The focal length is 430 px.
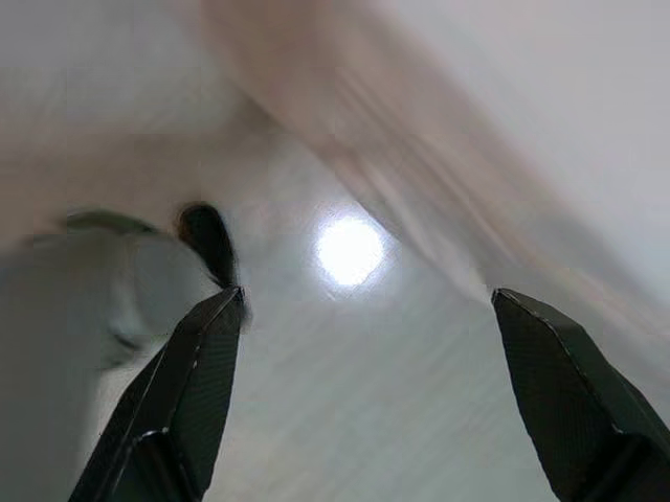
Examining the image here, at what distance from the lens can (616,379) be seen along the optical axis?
7.3cm

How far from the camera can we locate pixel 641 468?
0.07 metres

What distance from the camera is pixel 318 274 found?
0.54m

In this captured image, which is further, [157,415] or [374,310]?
[374,310]

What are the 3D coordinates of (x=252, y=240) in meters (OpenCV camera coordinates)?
(-0.103, -0.008, 0.529)

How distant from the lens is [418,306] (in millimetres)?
537

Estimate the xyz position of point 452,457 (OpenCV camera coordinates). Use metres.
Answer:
(0.173, 0.310, 0.616)

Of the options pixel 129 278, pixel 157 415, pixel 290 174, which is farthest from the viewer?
pixel 290 174

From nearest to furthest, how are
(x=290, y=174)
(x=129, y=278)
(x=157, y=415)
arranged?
(x=157, y=415) < (x=129, y=278) < (x=290, y=174)

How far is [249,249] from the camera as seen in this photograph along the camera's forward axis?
53.1cm

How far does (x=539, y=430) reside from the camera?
8.7cm

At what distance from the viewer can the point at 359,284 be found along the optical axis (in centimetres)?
53.6

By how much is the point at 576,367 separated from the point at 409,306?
0.47 meters

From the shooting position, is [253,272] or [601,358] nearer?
[601,358]

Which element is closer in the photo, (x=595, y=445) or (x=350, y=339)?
(x=595, y=445)

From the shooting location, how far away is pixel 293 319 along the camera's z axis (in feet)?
1.79

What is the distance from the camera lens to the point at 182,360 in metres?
0.08

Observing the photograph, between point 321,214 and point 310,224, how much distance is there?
19 mm

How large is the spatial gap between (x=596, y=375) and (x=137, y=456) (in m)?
0.08

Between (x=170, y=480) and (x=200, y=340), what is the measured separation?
0.02 metres

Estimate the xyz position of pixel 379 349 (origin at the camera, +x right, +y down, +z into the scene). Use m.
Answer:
(0.058, 0.136, 0.553)

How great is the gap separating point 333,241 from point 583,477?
458 millimetres
